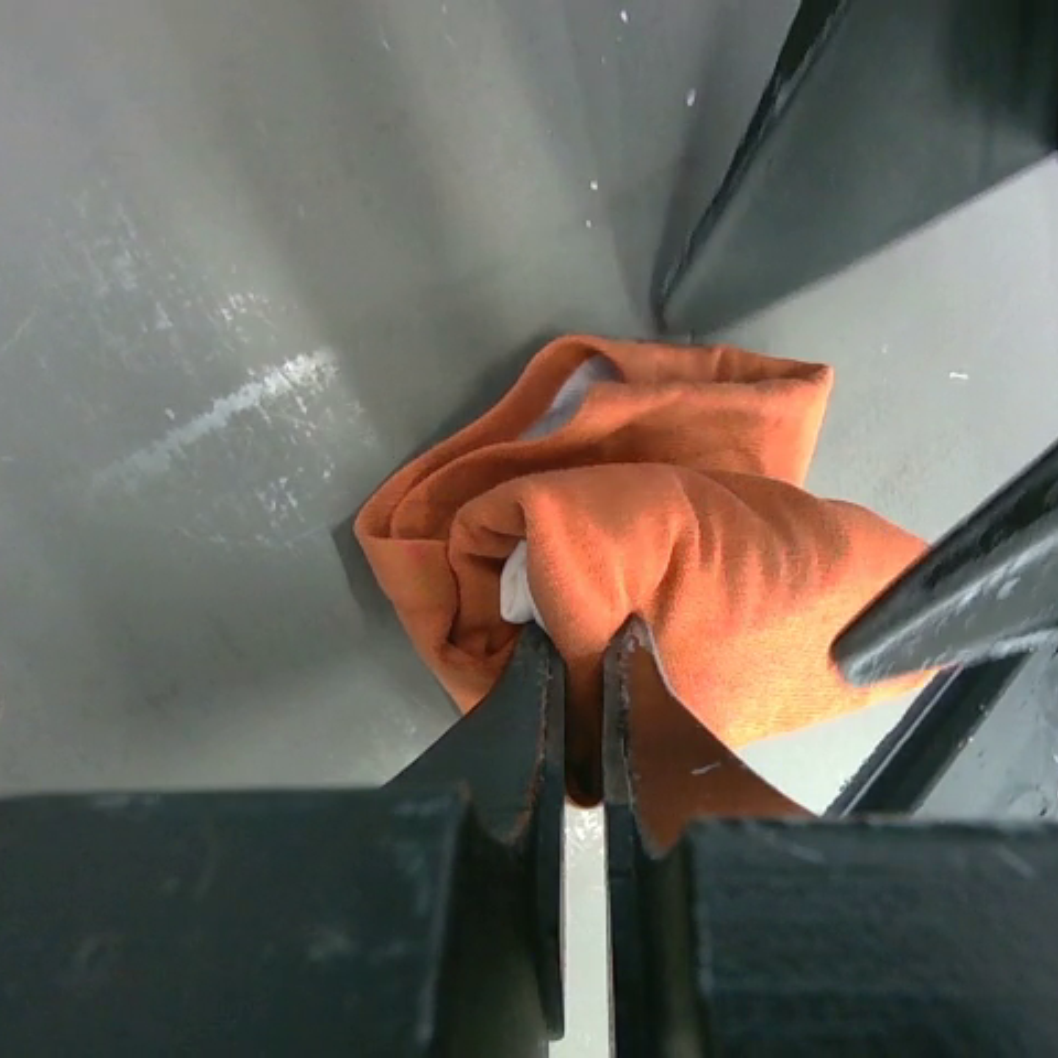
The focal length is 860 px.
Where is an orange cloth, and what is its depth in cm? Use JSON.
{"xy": [662, 508], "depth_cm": 13.5}
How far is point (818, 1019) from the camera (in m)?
0.03
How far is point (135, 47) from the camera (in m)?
0.10
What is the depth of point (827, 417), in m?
0.21
